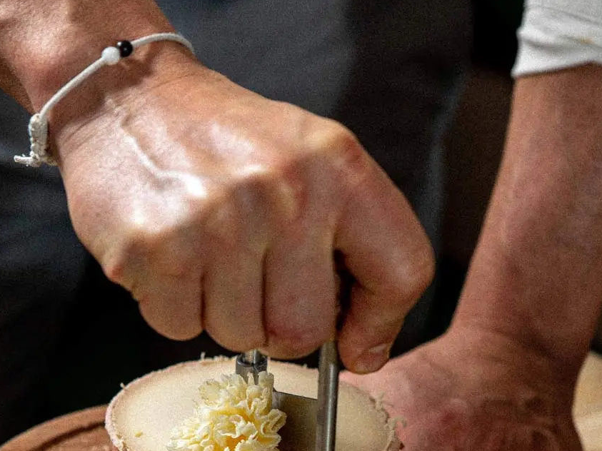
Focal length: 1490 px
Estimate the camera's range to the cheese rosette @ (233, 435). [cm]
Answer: 57.0 cm
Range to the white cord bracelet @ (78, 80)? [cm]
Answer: 52.5 cm
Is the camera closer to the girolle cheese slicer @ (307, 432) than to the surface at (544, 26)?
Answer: yes
